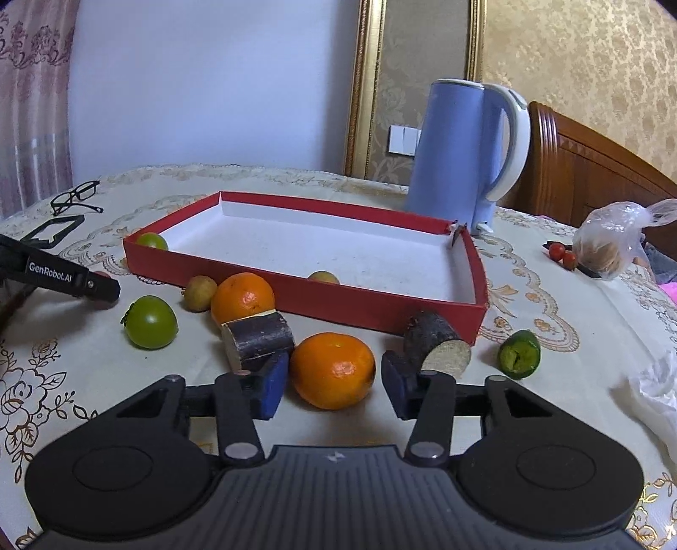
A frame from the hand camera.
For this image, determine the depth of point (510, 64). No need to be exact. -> about 79 centimetres
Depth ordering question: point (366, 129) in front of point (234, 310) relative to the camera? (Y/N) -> N
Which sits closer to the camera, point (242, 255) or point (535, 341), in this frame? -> point (535, 341)
